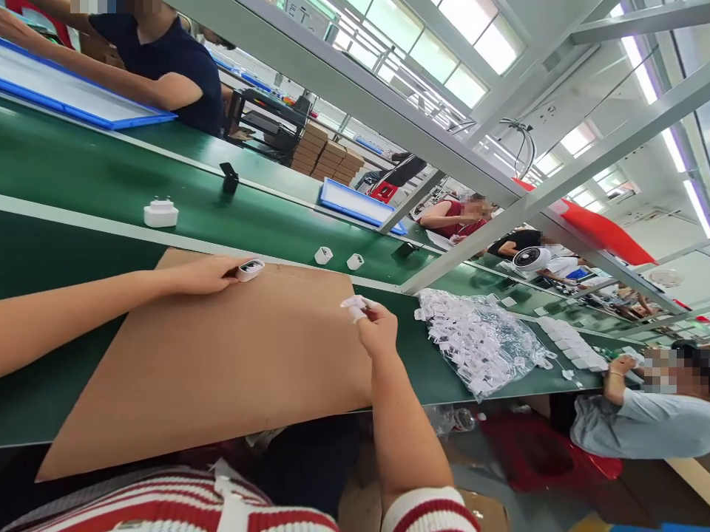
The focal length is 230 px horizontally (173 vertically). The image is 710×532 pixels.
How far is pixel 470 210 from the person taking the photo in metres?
1.468

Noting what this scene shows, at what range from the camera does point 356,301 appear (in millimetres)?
413

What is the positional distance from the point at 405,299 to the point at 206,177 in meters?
0.786

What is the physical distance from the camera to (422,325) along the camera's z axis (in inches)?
24.64

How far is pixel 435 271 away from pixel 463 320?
24.1cm

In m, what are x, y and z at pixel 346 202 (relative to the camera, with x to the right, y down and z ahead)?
(-0.033, -0.374, 1.045)

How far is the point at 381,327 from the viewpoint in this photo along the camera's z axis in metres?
0.378

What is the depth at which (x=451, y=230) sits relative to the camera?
1505 millimetres

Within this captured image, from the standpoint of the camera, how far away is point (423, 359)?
0.557 meters

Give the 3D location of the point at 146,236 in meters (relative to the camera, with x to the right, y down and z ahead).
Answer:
(-0.372, -0.071, 0.453)

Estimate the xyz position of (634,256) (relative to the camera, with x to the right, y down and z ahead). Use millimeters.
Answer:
(773, -33, 571)

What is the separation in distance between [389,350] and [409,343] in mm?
260

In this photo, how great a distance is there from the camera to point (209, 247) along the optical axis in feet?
1.574

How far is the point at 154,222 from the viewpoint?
1.601 ft

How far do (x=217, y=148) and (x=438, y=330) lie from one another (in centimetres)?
122.3

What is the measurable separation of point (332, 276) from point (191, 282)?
323 mm

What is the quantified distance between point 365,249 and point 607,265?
0.930 metres

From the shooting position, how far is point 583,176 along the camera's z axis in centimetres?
40.1
